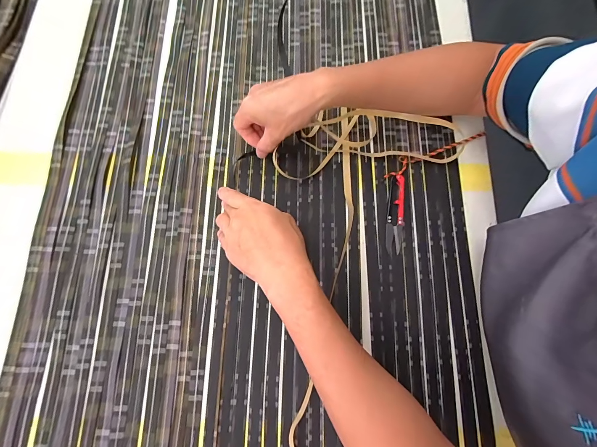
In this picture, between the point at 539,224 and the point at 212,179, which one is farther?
the point at 212,179

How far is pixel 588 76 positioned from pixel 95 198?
0.552 meters

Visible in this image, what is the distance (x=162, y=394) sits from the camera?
330mm

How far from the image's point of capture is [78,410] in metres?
0.323

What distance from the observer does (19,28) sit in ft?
1.416

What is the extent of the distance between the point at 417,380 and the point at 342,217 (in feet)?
0.711

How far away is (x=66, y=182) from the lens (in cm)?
38.4

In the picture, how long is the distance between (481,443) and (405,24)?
0.581 metres

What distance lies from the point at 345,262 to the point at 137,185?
0.998ft

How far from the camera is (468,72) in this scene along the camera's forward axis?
326 mm

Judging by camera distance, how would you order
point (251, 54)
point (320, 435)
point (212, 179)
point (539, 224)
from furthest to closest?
point (251, 54) > point (212, 179) > point (320, 435) > point (539, 224)

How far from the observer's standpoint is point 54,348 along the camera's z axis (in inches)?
13.23

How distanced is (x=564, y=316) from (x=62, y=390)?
1.710 ft

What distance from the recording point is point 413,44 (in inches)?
16.98

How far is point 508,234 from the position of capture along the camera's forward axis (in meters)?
0.295

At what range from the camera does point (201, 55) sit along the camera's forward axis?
0.429m

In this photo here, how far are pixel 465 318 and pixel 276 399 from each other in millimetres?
253

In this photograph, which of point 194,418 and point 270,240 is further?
point 194,418

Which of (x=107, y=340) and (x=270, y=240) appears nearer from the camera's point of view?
(x=270, y=240)

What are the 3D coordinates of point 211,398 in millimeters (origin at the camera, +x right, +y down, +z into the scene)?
(-103, 206, 327)

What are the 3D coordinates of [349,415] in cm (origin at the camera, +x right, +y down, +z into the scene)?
(4.3, 16.3, 23.5)

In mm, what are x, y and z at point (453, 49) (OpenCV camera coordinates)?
(182, -204, 325)

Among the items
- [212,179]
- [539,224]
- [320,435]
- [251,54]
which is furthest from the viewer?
[251,54]
